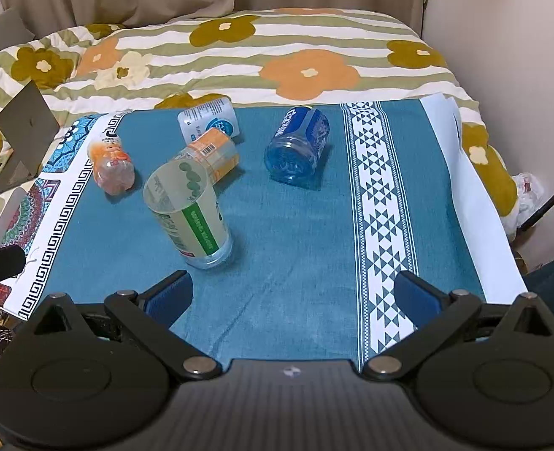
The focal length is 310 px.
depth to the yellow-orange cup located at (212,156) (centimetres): 35.4
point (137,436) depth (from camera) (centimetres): 3.9
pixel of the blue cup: (298,144)
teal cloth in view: Yes.
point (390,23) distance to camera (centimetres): 104.4
